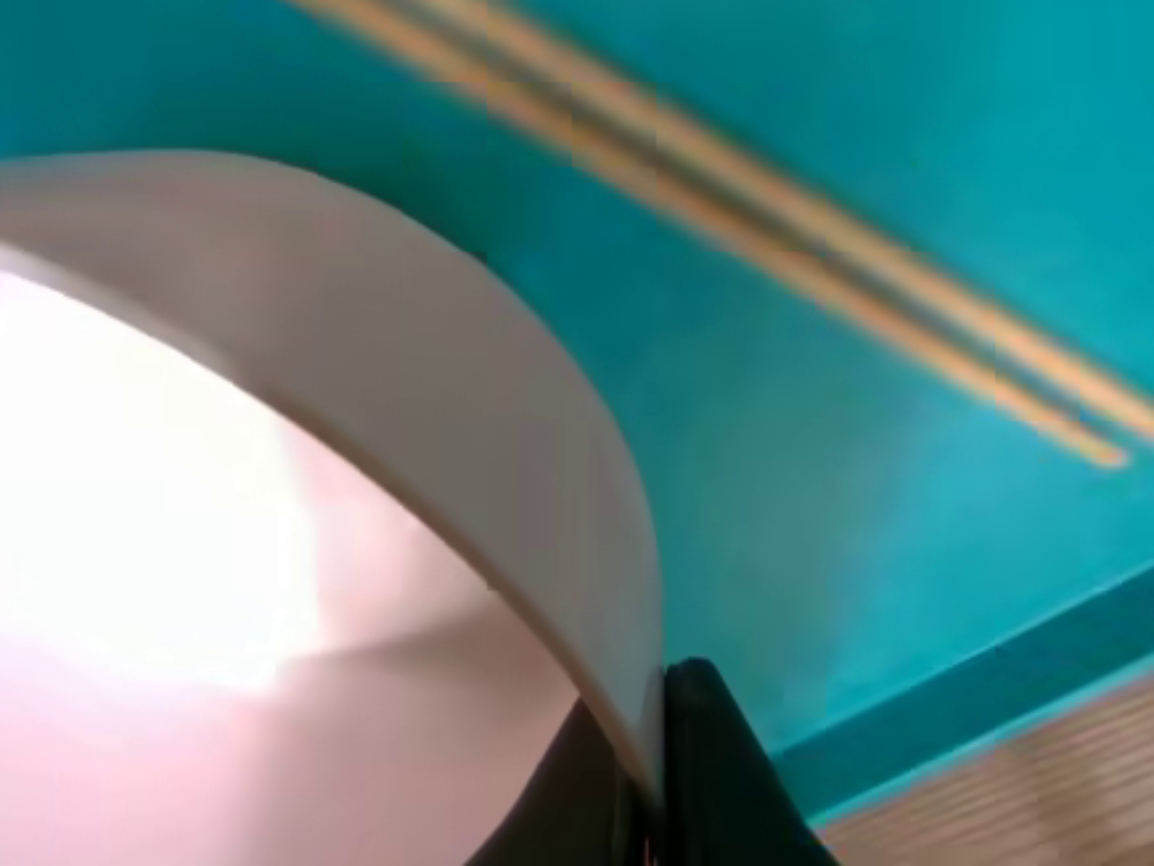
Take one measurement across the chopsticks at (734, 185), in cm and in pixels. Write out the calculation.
True size ≈ 1.8 cm
Endpoints: (704, 237), (751, 158)
Apparent size = √((751 − 704)² + (237 − 158)²) = 92 px
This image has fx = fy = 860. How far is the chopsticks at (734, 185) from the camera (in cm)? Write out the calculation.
Distance = focal length × true size / apparent size = 860 × 1.8 / 92 = 16.8 cm
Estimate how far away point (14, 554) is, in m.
0.12
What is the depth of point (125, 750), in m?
0.13
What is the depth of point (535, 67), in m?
0.15
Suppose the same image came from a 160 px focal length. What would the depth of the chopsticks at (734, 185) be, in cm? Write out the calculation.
Distance = focal length × true size / apparent size = 160 × 1.8 / 92 = 3.1 cm
